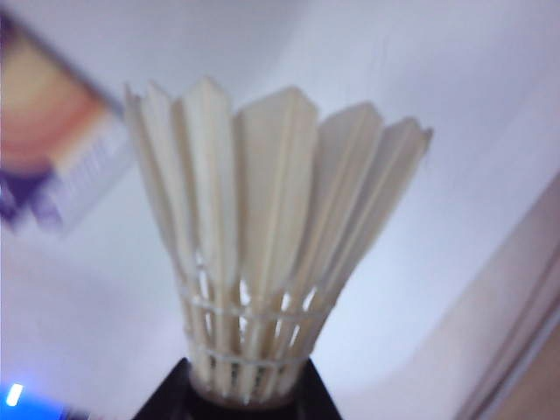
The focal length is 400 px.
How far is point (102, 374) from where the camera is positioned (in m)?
0.21

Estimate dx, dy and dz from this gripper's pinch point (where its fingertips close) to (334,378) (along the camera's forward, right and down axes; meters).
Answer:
(0.128, 0.037, 0.058)

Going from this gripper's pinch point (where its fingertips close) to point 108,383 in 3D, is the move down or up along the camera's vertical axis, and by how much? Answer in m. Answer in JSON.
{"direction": "down", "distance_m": 0.055}

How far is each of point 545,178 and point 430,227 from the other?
61 mm

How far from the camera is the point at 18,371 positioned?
200 mm

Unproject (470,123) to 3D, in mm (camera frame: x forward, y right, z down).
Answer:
(184, 85, -39)

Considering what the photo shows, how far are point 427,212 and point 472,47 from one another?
0.08 m

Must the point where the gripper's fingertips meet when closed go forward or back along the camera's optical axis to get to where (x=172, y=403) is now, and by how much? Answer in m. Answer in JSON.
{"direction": "back", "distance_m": 0.018}

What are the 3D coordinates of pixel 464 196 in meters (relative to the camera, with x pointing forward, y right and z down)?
(0.196, 0.088, -0.006)

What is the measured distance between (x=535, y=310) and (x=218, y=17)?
0.29 metres

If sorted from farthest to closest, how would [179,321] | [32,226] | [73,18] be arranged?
1. [179,321]
2. [32,226]
3. [73,18]

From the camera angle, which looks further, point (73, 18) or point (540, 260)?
point (540, 260)

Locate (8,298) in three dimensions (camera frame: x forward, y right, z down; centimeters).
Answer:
(18.5, -12.8, 4.2)

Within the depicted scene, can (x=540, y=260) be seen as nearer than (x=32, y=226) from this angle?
No

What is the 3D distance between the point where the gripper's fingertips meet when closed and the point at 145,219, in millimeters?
105

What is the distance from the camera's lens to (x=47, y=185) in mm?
167

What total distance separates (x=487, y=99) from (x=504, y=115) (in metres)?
0.01

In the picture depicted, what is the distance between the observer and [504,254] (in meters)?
0.27

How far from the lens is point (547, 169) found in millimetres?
196

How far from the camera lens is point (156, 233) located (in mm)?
183

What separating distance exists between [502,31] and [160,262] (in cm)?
18.5

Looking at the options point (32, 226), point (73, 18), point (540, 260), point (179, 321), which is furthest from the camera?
point (540, 260)

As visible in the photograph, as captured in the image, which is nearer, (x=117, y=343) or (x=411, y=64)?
(x=411, y=64)

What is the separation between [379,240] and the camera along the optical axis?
0.20m

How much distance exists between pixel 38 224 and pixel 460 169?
193 millimetres

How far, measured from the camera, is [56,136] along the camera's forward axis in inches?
6.33

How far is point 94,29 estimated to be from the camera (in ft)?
0.50
